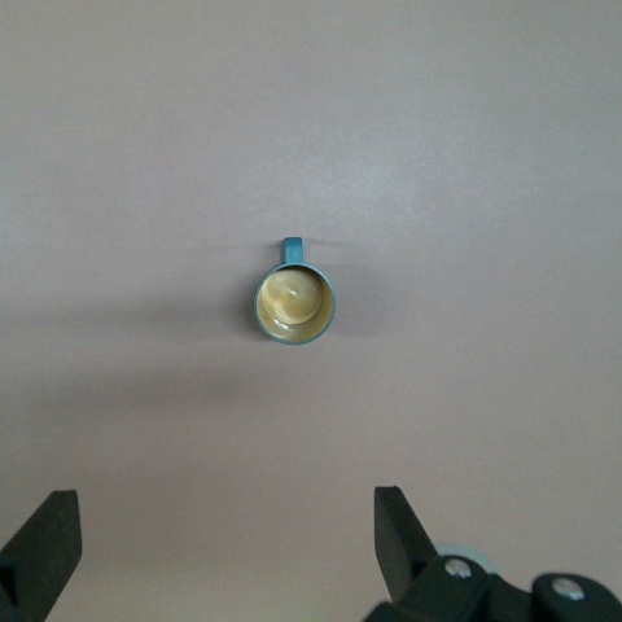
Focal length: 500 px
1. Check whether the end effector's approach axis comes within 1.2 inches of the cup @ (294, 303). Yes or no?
no
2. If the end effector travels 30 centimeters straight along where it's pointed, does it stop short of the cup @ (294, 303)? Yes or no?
yes
